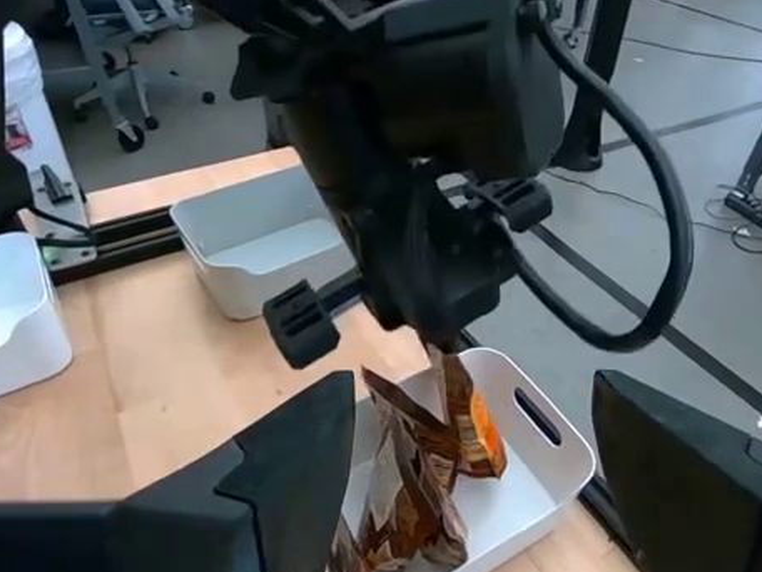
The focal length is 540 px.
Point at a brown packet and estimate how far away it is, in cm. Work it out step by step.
Pixel: (483, 460)
Opposite edges: (453, 355), (487, 477)
Size in pixels = √((487 - 453)² + (477 - 355)²) = 127 px
True size ≈ 9.2 cm
Distance = focal length · true size / size in pixels = 540 · 9.2 / 127 = 39.1 cm
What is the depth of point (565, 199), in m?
2.374
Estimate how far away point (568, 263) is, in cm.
203.0
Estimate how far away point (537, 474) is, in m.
0.441
